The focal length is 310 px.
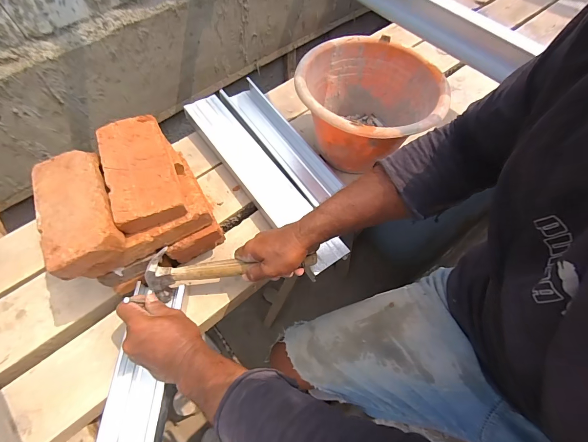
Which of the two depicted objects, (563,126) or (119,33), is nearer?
(563,126)

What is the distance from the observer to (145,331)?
39.6cm

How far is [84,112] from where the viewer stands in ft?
3.627

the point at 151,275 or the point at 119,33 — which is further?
the point at 119,33

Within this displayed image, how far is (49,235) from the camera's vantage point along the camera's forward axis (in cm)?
39.8

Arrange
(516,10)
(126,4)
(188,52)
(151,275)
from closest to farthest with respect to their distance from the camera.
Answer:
1. (151,275)
2. (516,10)
3. (126,4)
4. (188,52)

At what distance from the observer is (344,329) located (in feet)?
1.719

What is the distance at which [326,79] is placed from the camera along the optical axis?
0.608 meters

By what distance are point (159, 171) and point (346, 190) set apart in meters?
0.270

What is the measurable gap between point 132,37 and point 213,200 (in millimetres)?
814

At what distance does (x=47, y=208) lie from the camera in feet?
1.375

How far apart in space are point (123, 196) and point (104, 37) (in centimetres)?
86.7

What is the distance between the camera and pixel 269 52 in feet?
4.644

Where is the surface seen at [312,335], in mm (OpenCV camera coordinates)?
(33, 202, 549)

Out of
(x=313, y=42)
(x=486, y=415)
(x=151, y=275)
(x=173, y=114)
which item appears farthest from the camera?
(x=313, y=42)

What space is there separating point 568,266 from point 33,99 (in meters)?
1.338

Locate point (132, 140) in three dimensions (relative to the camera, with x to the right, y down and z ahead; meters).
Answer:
(-0.247, -0.123, 0.475)

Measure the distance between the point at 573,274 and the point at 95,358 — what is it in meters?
0.587

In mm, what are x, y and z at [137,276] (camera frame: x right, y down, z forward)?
(-244, 86, 484)

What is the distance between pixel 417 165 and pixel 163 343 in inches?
15.10

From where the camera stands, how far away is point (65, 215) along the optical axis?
16.08 inches

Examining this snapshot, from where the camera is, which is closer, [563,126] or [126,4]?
[563,126]

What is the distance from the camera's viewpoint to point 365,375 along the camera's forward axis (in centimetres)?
48.3
